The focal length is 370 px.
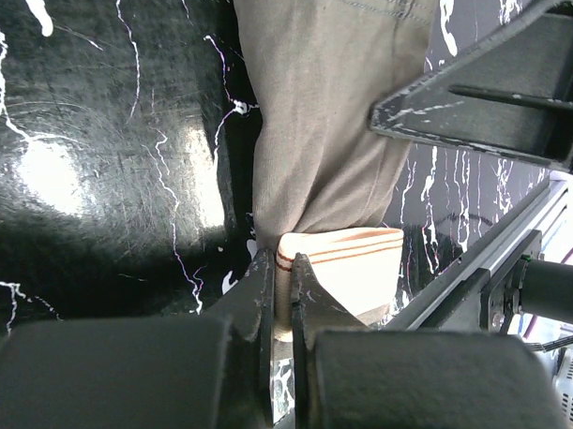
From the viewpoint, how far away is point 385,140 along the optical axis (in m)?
0.171

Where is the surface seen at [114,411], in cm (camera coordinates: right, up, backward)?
(-1.4, -1.6, -2.9)

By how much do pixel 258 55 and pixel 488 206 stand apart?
311 mm

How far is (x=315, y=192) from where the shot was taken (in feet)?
0.502

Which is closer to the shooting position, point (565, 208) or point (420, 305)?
point (420, 305)

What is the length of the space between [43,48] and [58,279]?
65mm

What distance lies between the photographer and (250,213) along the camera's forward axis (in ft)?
0.507

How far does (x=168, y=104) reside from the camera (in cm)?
12.6

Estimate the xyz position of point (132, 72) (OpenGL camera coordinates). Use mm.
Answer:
(-49, 45, -117)

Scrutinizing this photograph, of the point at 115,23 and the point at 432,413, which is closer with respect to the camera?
the point at 432,413

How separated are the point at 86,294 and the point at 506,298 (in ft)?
1.333

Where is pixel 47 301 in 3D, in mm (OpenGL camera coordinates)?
(-70, -25, -106)

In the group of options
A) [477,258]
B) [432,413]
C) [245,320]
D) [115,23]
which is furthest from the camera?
[477,258]

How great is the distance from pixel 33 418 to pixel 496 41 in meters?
0.176

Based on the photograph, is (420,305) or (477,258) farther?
(477,258)

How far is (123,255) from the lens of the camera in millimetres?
120

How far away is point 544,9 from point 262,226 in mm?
135

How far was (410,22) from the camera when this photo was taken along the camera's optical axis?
0.550ft

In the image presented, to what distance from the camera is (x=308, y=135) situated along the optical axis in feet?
0.462

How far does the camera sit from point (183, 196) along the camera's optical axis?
0.435 feet

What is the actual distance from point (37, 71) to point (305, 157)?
0.088 m

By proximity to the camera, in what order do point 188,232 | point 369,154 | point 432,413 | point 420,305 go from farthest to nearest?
point 420,305
point 369,154
point 188,232
point 432,413

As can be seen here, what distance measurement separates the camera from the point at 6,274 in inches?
3.89
